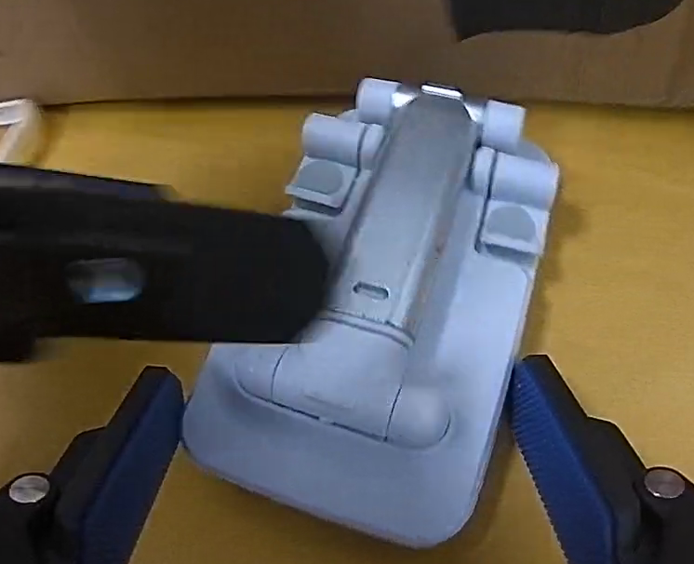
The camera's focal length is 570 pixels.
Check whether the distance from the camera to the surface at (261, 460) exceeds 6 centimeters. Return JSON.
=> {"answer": true}
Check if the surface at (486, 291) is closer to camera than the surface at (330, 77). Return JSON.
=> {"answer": true}
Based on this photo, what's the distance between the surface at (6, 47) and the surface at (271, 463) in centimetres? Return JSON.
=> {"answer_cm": 17.5}
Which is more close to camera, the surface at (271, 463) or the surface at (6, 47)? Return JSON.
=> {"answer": "surface at (271, 463)"}
